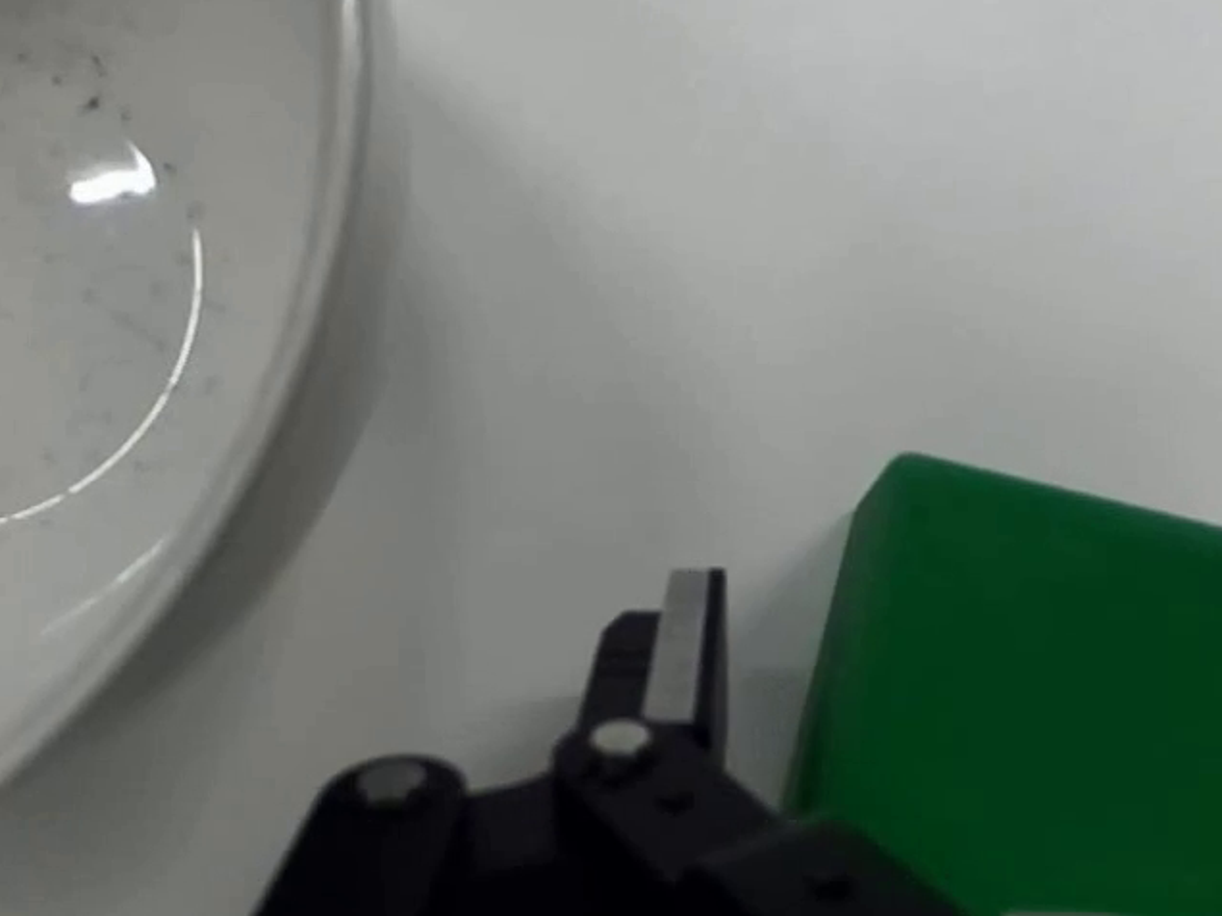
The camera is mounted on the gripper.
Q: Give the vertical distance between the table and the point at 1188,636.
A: 4.8 centimetres
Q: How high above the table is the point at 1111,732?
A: 4.8 centimetres
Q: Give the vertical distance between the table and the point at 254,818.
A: 0.0 centimetres
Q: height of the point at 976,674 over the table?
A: 4.9 centimetres
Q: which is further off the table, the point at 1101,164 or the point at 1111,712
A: the point at 1111,712
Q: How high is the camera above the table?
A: 19.6 centimetres
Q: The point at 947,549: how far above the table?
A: 4.9 centimetres
